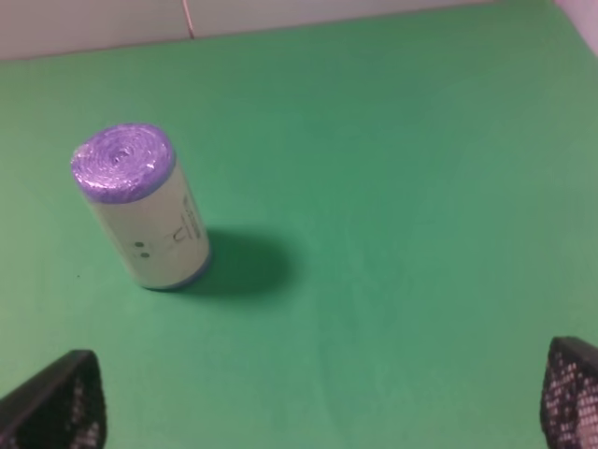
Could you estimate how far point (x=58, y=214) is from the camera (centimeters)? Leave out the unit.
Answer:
49.1
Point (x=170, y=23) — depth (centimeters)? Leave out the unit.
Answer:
64.0
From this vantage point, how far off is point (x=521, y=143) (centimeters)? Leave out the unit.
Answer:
50.9
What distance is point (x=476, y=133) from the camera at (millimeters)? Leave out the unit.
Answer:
522
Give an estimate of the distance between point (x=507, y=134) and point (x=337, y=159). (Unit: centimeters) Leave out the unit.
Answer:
15.7
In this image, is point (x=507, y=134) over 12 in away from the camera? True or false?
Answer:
true
